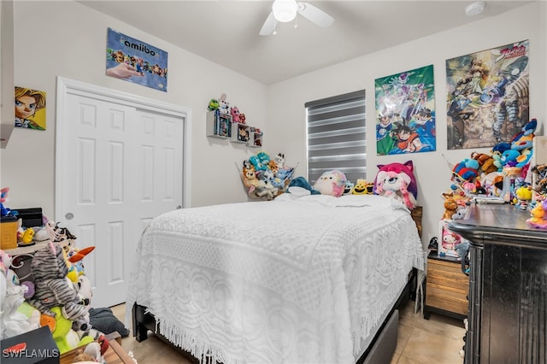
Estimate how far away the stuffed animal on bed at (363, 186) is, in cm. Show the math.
Edges: (350, 191), (372, 191)
Real size ≈ 25.3 cm
Apparent size = 372 − 350 = 22 px
Focal length ≈ 250 px
Depth = focal length × real size ÷ apparent size = 250 × 25.3 ÷ 22 = 287.5 cm
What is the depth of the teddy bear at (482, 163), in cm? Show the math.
Edges: (471, 153), (497, 170)
Real size ≈ 26.3 cm
Apparent size = √((497 − 471)² + (170 − 153)²) = 31 px
Depth = focal length × real size ÷ apparent size = 250 × 26.3 ÷ 31 = 212.1 cm
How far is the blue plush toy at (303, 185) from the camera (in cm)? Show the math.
Edges: (286, 189), (320, 192)
Real size ≈ 38.9 cm
Apparent size = √((320 − 286)² + (192 − 189)²) = 34 px
Depth = focal length × real size ÷ apparent size = 250 × 38.9 ÷ 34 = 286.0 cm
